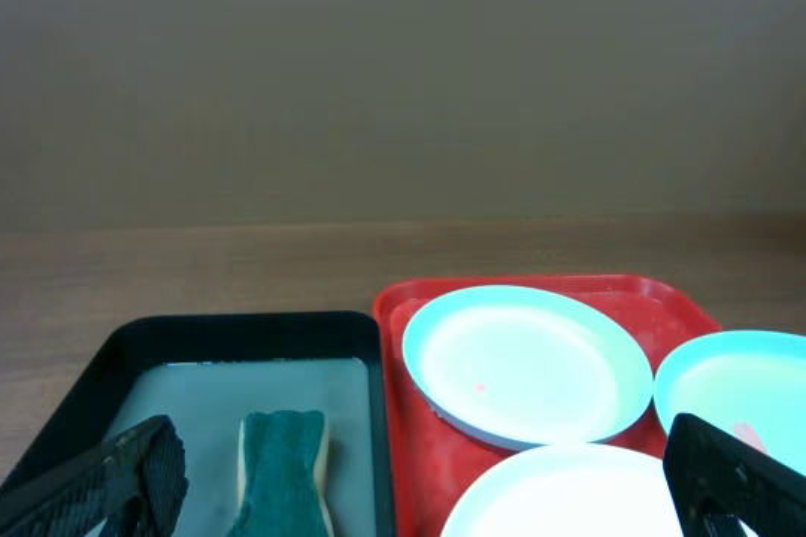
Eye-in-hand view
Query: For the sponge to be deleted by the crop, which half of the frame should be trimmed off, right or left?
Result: left
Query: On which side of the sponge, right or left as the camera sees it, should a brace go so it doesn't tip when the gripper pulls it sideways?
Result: right
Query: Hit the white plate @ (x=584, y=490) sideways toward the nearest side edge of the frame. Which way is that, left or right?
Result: right
